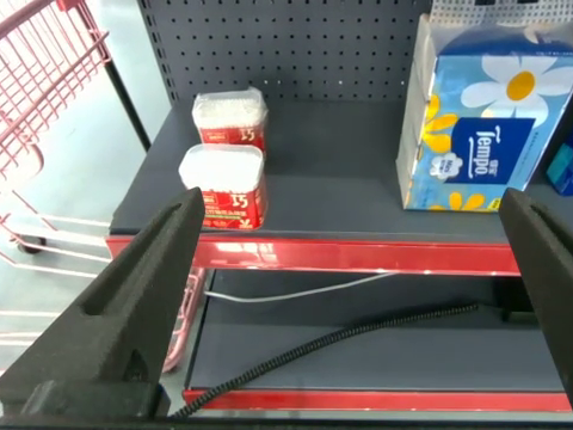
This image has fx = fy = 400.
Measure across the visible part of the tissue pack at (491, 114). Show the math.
Real span ≈ 21.8 cm
Endpoints: (485, 212), (498, 25)
Apparent span = √((498 − 485)² + (212 − 25)²) = 187 px
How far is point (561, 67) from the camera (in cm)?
36.3
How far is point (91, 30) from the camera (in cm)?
54.3
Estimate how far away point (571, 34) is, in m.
0.372
